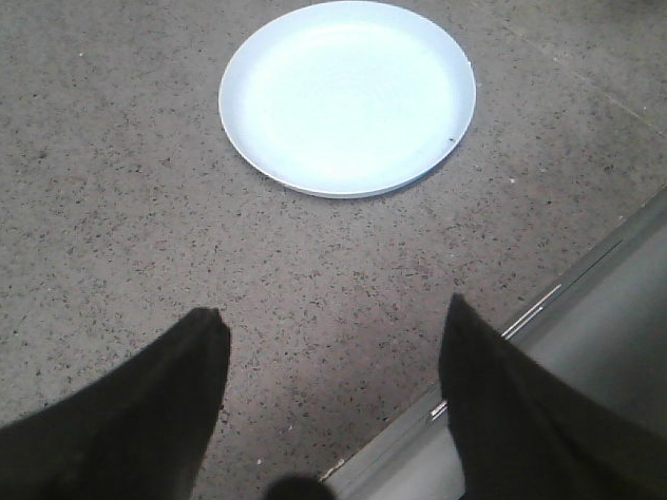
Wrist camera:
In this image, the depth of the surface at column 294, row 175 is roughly 34.8 centimeters.
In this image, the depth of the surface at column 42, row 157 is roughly 37.9 centimeters.
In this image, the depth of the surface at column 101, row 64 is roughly 42.0 centimeters.
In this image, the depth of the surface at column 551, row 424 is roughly 7.7 centimeters.
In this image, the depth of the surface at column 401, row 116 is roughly 37.2 centimeters.
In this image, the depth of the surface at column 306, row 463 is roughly 27.7 centimeters.
